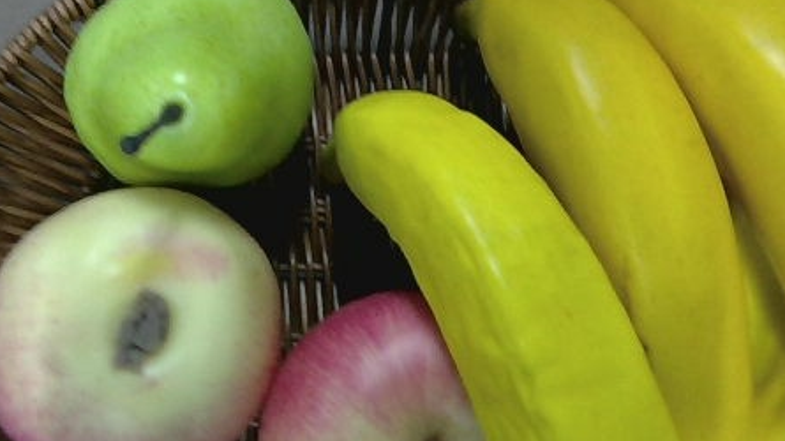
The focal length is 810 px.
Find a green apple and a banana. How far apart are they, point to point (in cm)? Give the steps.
Green apple: at (189, 71), depth ~ 20.5 cm
Banana: at (538, 332), depth ~ 17.4 cm
Difference in the image plane ~ 9.8 cm
Depth difference = 20.5 - 17.4 = 3.1 cm
Straight-line distance = sqrt(difference in the image plane**2 + depth difference**2) = sqrt(9.8**2 + 3.1**2) = 10.3 cm
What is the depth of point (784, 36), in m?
0.192
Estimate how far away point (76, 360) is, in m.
0.197
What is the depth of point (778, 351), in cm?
20.8
